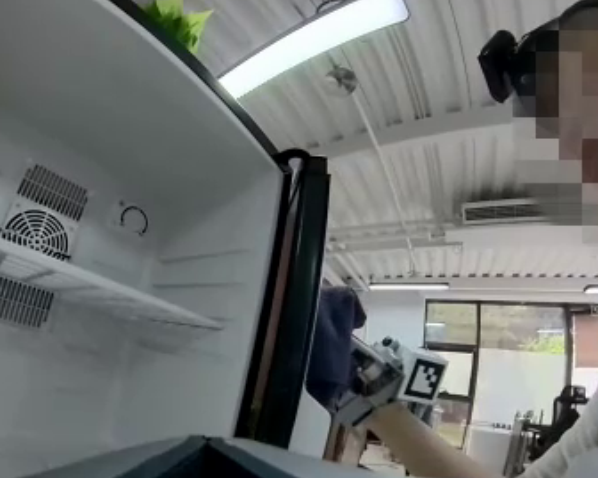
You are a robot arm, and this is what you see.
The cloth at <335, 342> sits 0.32 metres from the camera.
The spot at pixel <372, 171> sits 2.92 metres from the camera.
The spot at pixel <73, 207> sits 0.27 metres from the camera.
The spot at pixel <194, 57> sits 0.23 metres from the camera.
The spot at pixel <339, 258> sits 4.36 metres from the camera.
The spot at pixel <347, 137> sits 2.57 metres from the camera.
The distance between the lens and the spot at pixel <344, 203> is 3.47 metres.
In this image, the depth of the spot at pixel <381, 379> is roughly 0.33 metres.
